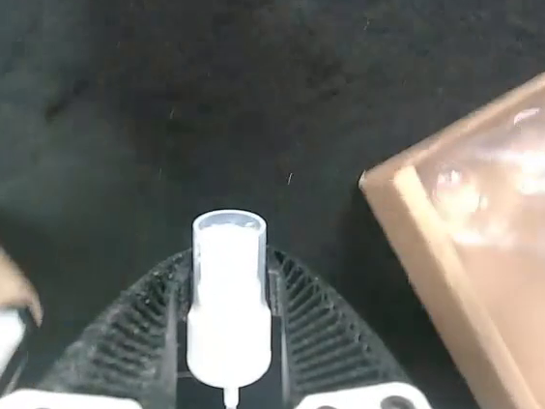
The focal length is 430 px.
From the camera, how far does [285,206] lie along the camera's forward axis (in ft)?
0.656

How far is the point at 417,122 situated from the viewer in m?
0.202

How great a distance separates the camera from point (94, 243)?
0.191m

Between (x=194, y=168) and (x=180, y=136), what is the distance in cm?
1.5

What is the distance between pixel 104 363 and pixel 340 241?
0.431 ft

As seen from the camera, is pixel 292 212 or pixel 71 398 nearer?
pixel 71 398

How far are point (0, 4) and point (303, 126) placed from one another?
0.140 meters

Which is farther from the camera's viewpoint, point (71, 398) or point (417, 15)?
point (417, 15)

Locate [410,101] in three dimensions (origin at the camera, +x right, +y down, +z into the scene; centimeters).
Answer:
(6.3, -4.7, 20.1)

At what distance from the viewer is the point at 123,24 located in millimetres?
191

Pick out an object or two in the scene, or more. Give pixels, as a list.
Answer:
- cardboard box [434,250]

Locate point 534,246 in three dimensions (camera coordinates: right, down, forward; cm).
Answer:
(12.2, 1.9, 20.5)

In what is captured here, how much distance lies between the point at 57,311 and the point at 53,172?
2.40 inches

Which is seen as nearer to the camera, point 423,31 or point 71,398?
point 71,398

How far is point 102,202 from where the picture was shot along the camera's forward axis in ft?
0.627

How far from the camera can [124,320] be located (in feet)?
0.329

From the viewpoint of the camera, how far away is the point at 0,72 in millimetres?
186

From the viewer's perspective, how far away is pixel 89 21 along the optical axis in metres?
0.189
